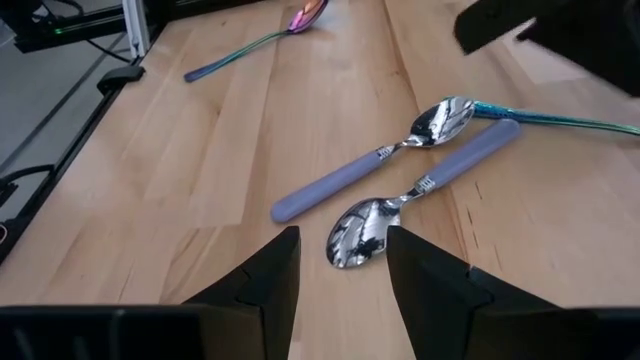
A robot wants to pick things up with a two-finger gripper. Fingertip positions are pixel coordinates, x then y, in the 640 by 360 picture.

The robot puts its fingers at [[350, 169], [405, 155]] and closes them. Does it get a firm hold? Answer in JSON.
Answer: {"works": false, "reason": "too_narrow"}

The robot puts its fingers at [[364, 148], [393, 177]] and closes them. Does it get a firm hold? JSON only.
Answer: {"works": true}

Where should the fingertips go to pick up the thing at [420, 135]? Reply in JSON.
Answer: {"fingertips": [[363, 150], [386, 179]]}

